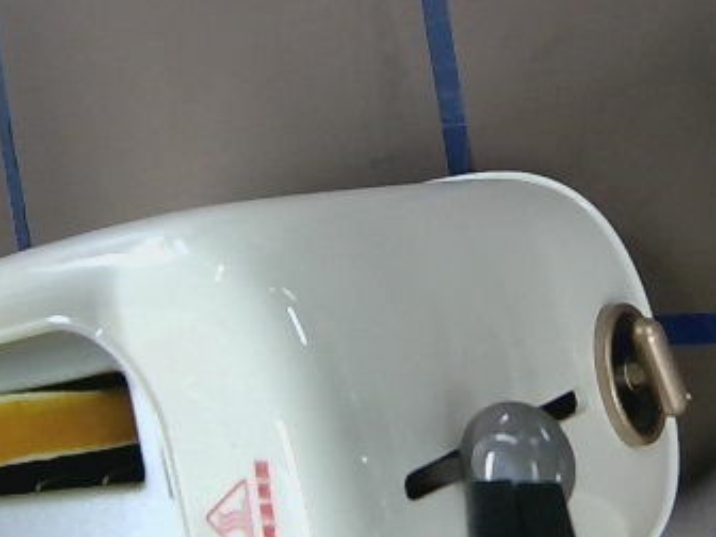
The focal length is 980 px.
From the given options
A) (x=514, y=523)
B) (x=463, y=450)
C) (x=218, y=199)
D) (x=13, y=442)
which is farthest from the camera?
(x=218, y=199)

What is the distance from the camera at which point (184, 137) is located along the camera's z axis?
42.0cm

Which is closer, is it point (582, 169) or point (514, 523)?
point (514, 523)

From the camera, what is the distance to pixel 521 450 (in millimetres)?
189

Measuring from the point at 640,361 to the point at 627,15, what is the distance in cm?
11.0

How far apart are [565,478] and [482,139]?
173mm

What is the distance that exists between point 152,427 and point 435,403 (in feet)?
0.200

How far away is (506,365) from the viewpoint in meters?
0.225

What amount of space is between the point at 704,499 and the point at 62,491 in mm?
195

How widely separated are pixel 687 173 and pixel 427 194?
0.096 meters

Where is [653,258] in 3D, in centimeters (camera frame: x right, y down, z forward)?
(9.5, -0.3, 31.1)

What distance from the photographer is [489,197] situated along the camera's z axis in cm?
27.1

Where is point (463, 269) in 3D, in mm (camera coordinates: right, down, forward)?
(25, 0, 230)

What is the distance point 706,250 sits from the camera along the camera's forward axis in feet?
0.986

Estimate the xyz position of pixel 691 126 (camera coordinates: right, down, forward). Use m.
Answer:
(0.103, -0.044, 0.296)

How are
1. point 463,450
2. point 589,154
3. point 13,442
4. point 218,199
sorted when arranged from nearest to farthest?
point 463,450, point 13,442, point 589,154, point 218,199

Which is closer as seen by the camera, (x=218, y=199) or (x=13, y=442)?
(x=13, y=442)

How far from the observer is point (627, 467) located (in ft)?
0.870

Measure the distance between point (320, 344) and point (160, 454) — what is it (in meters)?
0.050

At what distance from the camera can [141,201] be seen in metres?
0.442

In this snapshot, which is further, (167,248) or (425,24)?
(425,24)

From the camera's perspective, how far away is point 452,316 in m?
0.218

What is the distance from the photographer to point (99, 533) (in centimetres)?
23.4
